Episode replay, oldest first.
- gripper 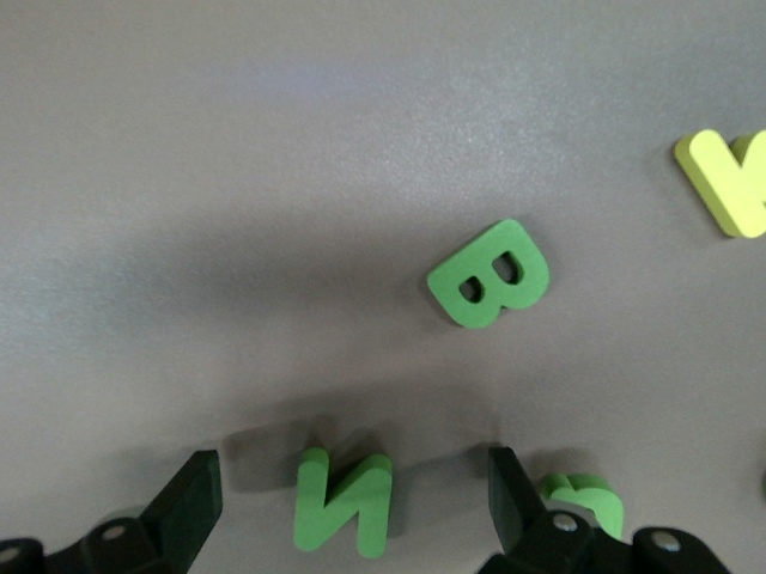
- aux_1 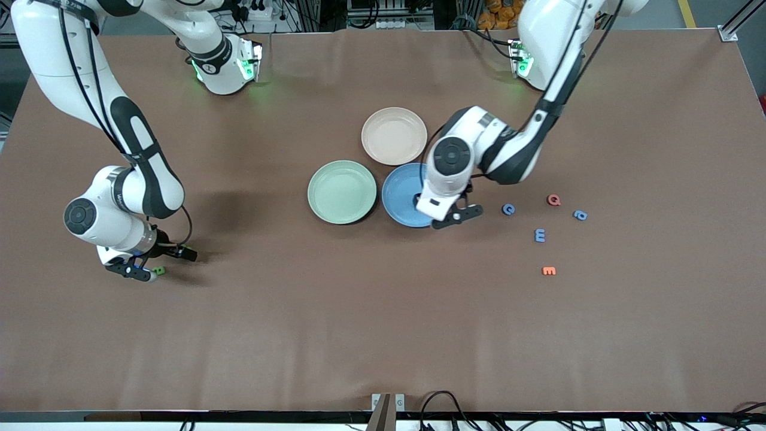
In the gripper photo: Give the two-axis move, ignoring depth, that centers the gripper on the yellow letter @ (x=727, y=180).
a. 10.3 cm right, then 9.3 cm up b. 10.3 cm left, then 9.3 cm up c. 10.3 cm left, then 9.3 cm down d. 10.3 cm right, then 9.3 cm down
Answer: a.
